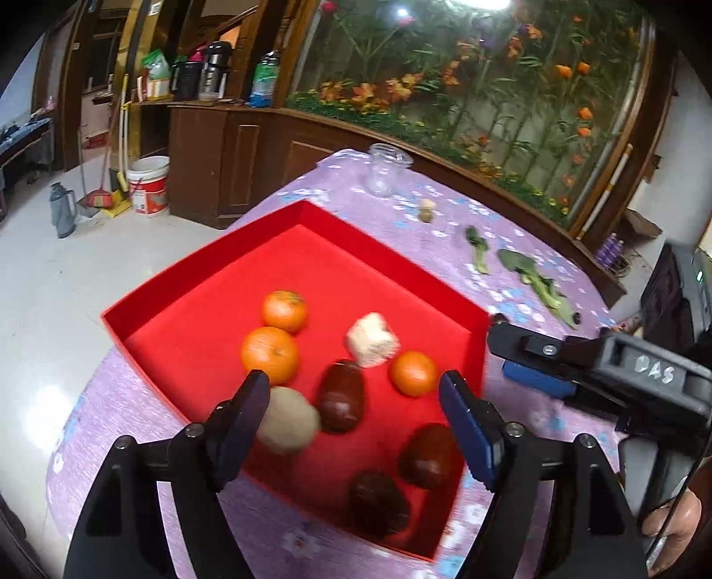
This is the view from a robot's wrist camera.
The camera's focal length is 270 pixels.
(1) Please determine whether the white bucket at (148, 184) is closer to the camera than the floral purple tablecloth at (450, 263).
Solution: No.
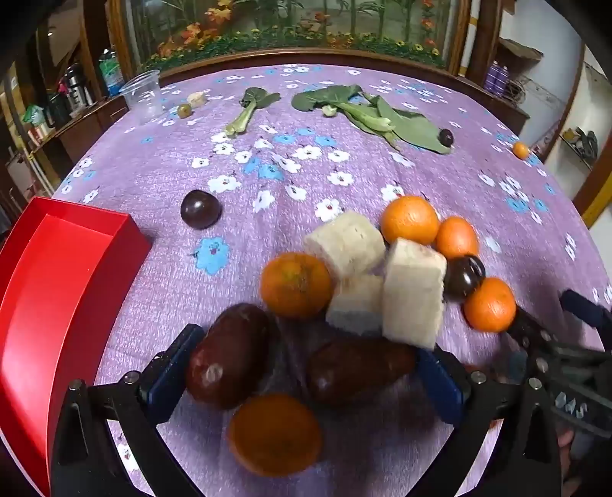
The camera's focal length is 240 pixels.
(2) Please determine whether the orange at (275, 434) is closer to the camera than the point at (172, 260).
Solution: Yes.
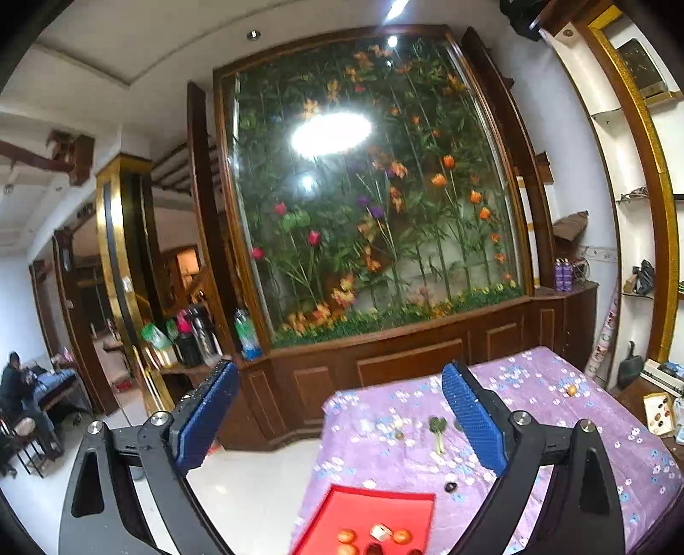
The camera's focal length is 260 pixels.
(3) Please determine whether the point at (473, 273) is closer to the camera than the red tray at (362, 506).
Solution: No.
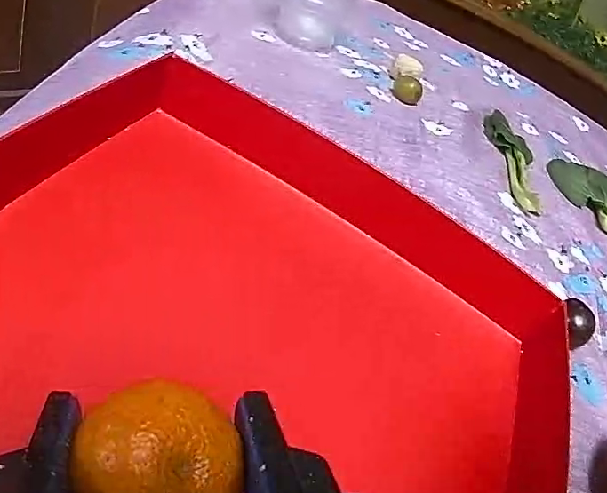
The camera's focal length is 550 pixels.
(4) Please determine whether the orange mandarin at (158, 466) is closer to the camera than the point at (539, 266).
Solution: Yes.
